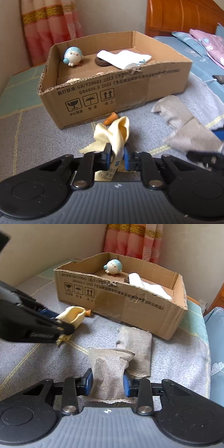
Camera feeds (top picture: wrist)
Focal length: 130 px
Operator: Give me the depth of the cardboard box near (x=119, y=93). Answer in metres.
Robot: 0.183 metres.
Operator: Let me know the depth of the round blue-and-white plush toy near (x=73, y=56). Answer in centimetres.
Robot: 27.9 centimetres.
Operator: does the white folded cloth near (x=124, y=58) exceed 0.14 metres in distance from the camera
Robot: Yes.
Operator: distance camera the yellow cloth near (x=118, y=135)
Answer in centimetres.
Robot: 13.6 centimetres.
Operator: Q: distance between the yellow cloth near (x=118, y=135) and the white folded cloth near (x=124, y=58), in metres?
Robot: 0.206 metres.
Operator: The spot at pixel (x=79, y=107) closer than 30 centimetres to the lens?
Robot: Yes.
